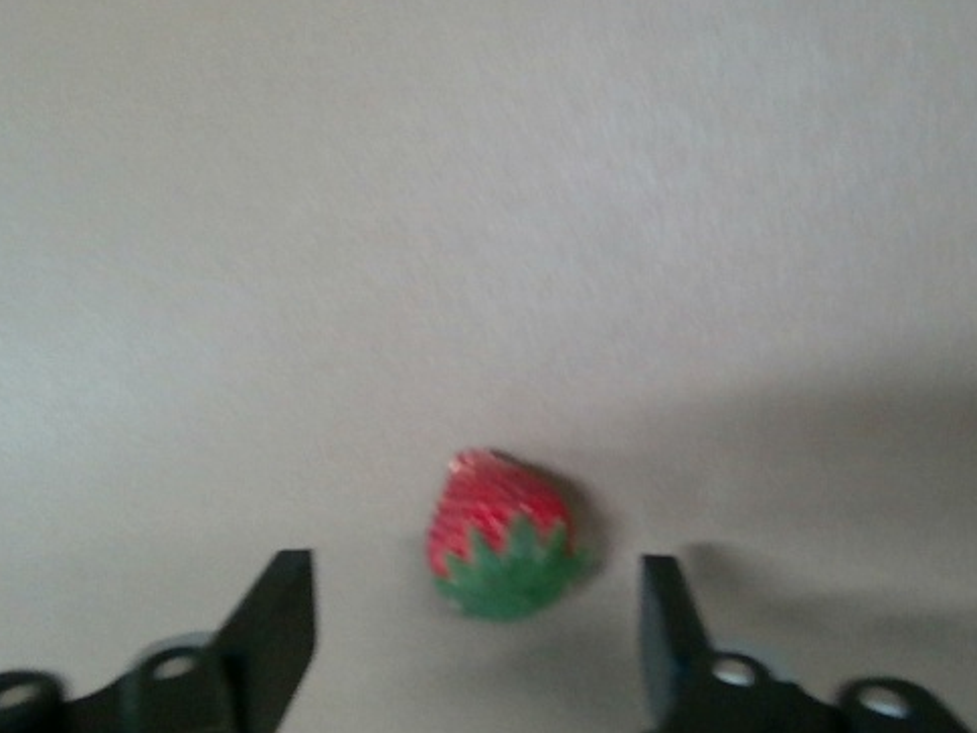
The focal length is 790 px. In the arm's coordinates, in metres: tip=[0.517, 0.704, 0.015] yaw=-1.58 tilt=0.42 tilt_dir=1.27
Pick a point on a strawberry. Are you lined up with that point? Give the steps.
Strawberry: pixel (502, 553)
Where the gripper would land: (501, 573)
Error right in the image ≈ 0.001 m
Error up in the image ≈ 0.004 m
Image right, in the arm's axes = (cos(yaw), sin(yaw)) = (cos(-1.58), sin(-1.58)) = (-0.009, -1.000)
Image up, in the arm's axes = (-sin(yaw), cos(yaw)) = (1.000, -0.009)
Move = error right × image right + error up × image up = 0.001 × (-0.009, -1.000) + 0.004 × (1.000, -0.009) = (0.004, -0.001) m
New position = tip + move = (0.517, 0.704) + (0.004, -0.001) = (0.521, 0.703) m
Distance to move = √(0.004² + (-0.001)²) = 0.004 m
Lined up (within 0.02 m)? 0.004 < 0.02, so yes
